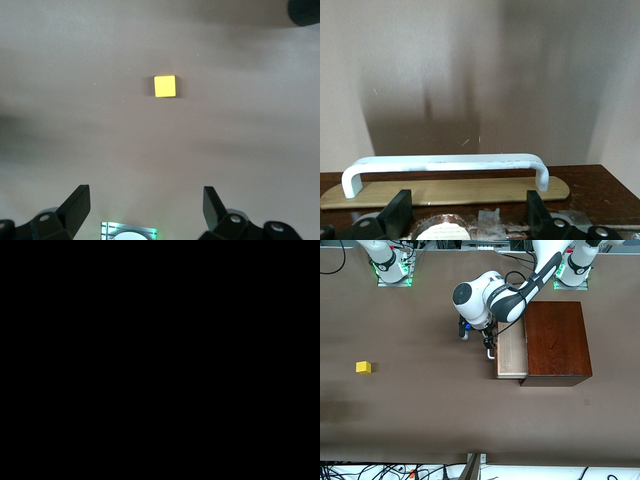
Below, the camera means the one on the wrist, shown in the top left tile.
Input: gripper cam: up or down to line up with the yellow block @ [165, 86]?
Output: Up.
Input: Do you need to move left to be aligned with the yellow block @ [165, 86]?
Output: No.
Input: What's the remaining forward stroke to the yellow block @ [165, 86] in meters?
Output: Roughly 0.317 meters.
